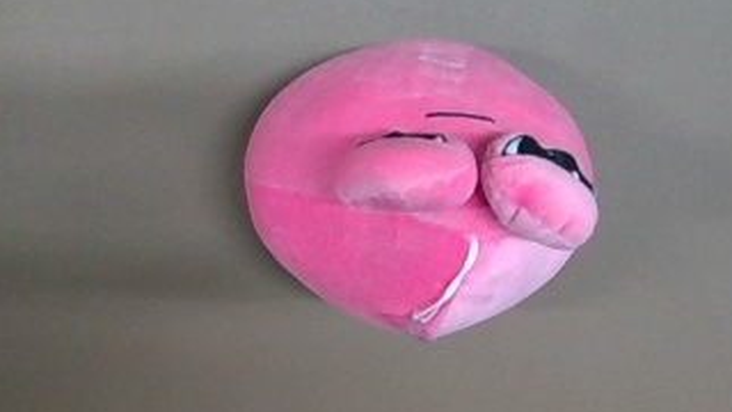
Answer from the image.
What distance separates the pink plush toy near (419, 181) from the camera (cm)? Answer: It's 35.8 centimeters away.
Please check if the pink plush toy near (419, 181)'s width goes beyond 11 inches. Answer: No
